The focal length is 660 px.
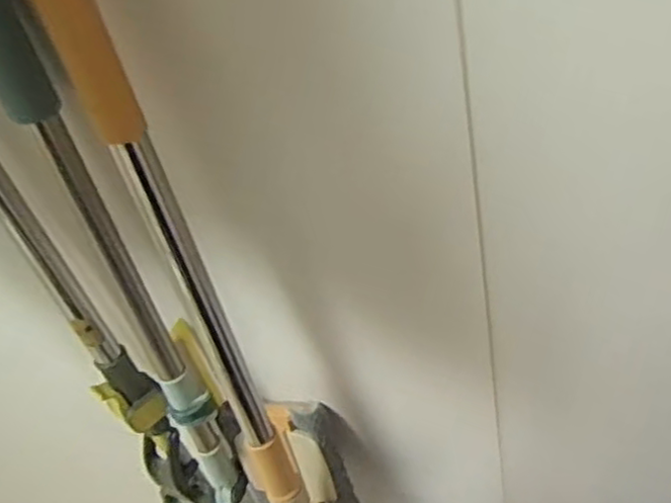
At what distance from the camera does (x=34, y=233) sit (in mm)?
609

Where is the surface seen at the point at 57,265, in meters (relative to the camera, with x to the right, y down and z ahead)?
(-0.229, 0.009, 0.636)

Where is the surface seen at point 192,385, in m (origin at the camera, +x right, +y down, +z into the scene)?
(-0.124, 0.124, 0.680)

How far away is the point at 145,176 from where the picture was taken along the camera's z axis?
17.97 inches

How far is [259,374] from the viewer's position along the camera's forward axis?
72.0 cm

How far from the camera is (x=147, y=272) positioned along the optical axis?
1.981 feet

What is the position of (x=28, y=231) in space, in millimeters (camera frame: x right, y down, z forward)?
(-239, -20, 604)

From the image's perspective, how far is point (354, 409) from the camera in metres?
0.702

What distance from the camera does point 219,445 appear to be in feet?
2.449

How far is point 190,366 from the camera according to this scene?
67.0 cm

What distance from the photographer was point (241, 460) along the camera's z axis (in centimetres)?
79.3

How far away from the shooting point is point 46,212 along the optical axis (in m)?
0.606
